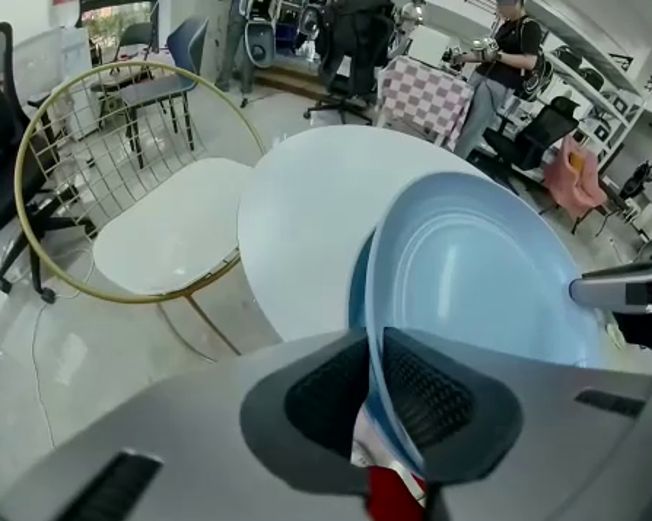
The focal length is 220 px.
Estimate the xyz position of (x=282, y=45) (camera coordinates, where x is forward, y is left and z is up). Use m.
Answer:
(2.363, 0.824, 3.098)

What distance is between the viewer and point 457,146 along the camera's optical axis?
4.600 ft

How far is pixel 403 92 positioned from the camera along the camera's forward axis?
1183 mm

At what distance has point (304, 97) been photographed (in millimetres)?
1960

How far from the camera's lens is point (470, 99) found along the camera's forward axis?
1.018 m

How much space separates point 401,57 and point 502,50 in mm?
734

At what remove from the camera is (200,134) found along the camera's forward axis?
1.349 meters

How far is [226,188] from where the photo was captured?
48.5cm

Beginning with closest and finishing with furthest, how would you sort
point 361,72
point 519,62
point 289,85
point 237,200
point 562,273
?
point 562,273 → point 237,200 → point 519,62 → point 361,72 → point 289,85

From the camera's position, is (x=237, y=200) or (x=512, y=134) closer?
(x=237, y=200)

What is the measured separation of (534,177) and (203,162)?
2.845 metres

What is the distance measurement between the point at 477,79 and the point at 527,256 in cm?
175.1

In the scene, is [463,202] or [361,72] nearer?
[463,202]

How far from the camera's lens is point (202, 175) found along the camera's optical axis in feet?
1.635

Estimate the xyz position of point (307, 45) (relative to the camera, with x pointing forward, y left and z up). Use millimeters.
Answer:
(2321, 439, 3063)

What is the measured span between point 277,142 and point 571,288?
1669 mm

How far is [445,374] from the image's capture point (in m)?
0.075

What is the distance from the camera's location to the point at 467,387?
2.78 inches

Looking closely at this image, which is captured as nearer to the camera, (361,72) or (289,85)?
(361,72)

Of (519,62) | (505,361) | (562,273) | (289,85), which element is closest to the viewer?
(505,361)

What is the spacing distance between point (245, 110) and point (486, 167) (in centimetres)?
232.0

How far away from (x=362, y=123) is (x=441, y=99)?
0.822 metres

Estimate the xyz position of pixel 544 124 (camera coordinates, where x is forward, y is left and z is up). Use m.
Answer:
(1.076, -1.871, 1.121)
